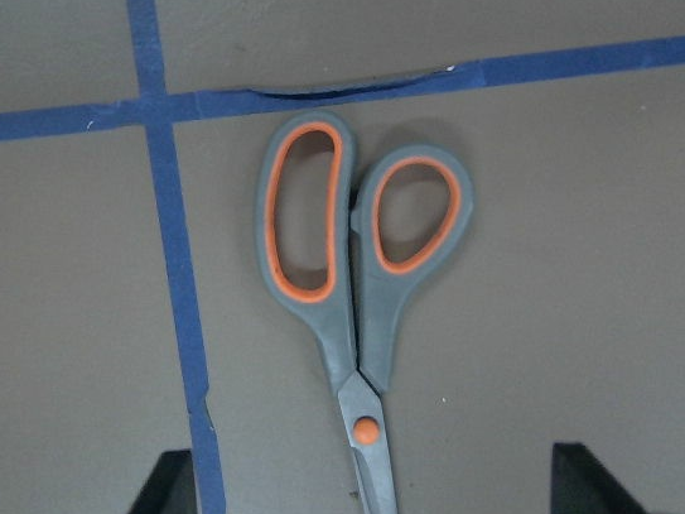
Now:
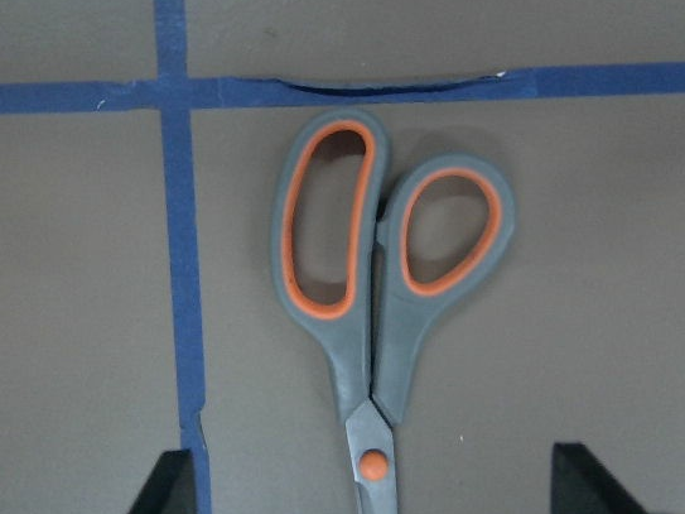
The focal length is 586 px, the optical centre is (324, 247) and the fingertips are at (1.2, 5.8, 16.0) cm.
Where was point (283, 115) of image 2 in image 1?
[257, 121]
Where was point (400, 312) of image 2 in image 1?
[378, 290]
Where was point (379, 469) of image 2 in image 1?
[371, 433]
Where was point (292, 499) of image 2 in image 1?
[296, 469]
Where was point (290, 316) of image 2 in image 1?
[279, 303]
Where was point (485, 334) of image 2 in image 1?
[456, 304]
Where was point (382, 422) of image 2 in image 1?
[370, 391]
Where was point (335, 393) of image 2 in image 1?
[325, 369]
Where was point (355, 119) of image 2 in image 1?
[321, 120]
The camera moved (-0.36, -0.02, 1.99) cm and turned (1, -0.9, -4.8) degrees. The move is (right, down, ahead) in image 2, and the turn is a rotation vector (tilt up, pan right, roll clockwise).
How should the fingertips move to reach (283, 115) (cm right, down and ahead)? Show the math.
Match in image 1: (257, 121)
Lens distortion: small
Corrected for the turn = (257, 121) rotated by (-1, 0.9, 4.8) degrees = (277, 127)
Disparity in y = 127 − 115 = 12 px
Pixels from centre = 127 − 247 = -120 px
Depth = (focal length × move down − pixels from centre × move ahead) / disparity = (586 × (-0.02) − (-120) × 1.99) / 12 = (-11.72 − (-238.8)) / 12 = 227.08 / 12 = 18.9 cm
Right of the camera = (x − centre x) × depth / focal length = (283 − 324) × 18.9 / 586 = -1.3 cm
Down from the camera = (y − centre y) × depth / focal length = (115 − 247) × 18.9 / 586 = -4.3 cm
Offset = (right, down, depth) − fingertips = (-1.3, -4.3, 18.9) − (1.2, 5.8, 16.0) = (-2.5, -10.1, 2.9) cm
Would closing now pinch that exact spot? no
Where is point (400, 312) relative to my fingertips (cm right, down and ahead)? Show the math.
Match in image 1: (378, 290)
Lens distortion: small
Corrected for the turn = (378, 290) rotated by (-1, 0.9, 4.8) degrees = (383, 305)
Disparity in x = 383 − 400 = -17 px
Pixels from centre = 383 − 324 = 59 px
Depth = (focal length × move right − pixels from centre × move ahead) / disparity = (586 × (-0.36) − 59 × 1.99) / (-17) = (-210.96 − 117.41) / (-17) = -328.37 / (-17) = 19.3 cm
Right of the camera = (x − centre x) × depth / focal length = (400 − 324) × 19.3 / 586 = 2.5 cm
Down from the camera = (y − centre y) × depth / focal length = (312 − 247) × 19.3 / 586 = 2.1 cm
Offset = (right, down, depth) − fingertips = (2.5, 2.1, 19.3) − (1.2, 5.8, 16.0) = (1.3, -3.7, 3.3) cm
Would closing now pinch that exact spot? no
